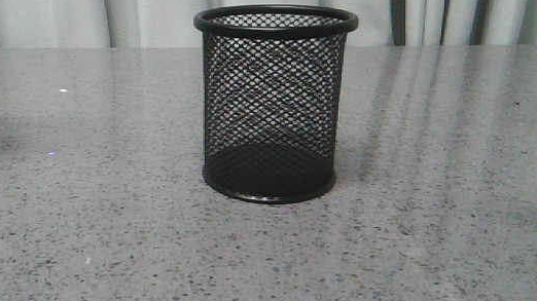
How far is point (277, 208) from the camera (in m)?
0.277
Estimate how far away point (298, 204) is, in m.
0.278
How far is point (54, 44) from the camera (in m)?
0.707
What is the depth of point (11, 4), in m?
0.694
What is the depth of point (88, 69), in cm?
68.3
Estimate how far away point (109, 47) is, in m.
0.681
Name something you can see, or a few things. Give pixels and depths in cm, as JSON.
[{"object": "black mesh pen bucket", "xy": [273, 110], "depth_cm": 26.0}]
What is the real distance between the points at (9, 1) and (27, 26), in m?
0.040
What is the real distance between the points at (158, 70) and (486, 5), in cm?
46.7
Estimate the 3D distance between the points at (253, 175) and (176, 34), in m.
0.435
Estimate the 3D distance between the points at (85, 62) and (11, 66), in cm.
12.3
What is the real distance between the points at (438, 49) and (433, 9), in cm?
5.7
